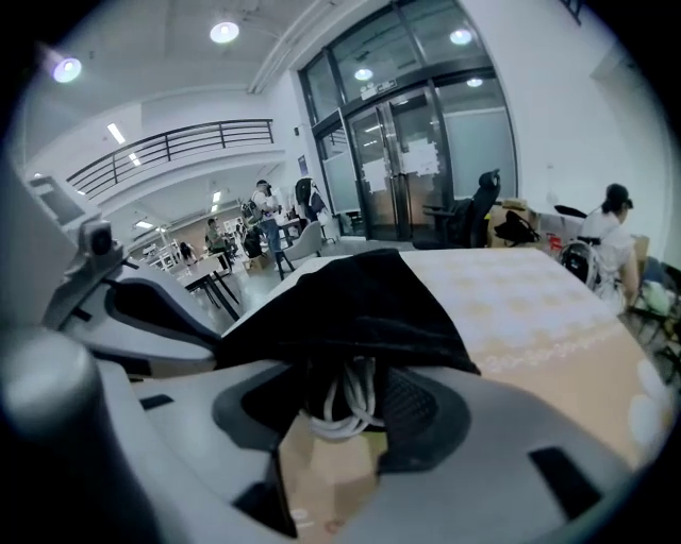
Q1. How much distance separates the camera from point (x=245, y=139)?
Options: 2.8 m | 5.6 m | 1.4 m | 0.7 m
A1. 2.8 m

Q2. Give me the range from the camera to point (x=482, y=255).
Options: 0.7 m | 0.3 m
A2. 0.3 m

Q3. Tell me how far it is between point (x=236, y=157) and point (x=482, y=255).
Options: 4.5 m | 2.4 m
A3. 4.5 m

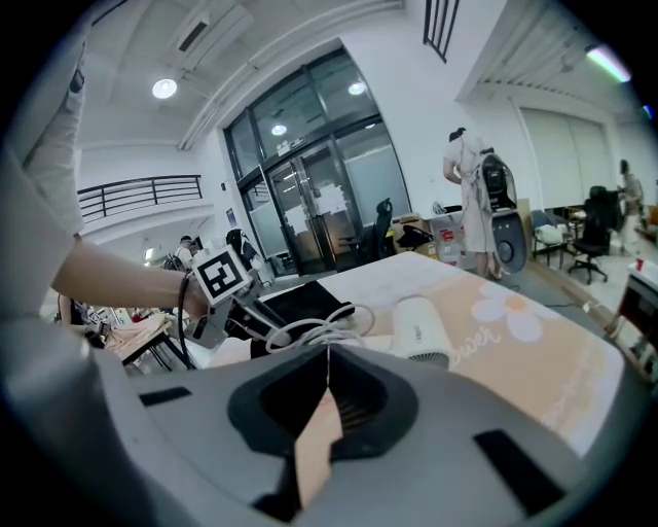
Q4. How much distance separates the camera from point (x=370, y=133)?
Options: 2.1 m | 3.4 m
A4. 2.1 m

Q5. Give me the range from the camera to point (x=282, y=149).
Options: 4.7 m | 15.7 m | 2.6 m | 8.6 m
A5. 2.6 m

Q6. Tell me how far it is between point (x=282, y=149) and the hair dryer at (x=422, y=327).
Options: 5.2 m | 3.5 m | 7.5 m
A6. 3.5 m

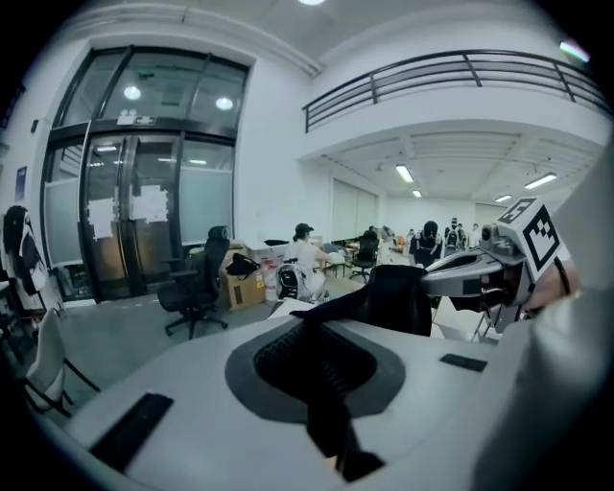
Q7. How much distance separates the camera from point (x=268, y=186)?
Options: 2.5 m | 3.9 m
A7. 2.5 m

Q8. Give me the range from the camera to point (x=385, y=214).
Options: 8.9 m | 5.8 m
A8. 5.8 m

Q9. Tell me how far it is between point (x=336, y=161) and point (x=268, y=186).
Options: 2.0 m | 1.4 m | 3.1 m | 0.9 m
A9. 2.0 m

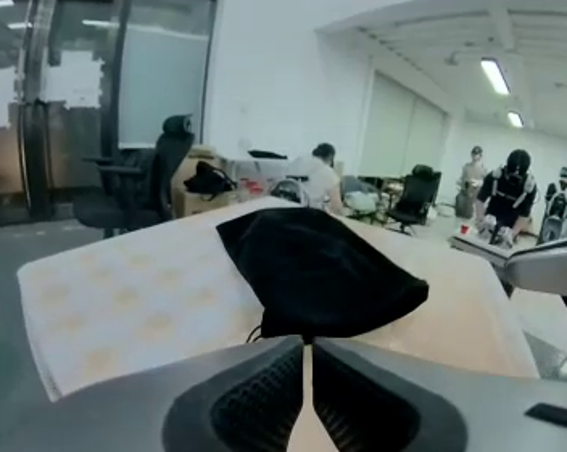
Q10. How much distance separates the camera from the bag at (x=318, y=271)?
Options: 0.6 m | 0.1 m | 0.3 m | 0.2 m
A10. 0.3 m

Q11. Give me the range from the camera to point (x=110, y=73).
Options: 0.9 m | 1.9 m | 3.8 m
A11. 1.9 m

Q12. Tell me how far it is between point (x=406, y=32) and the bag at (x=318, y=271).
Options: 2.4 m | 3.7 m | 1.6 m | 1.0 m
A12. 3.7 m

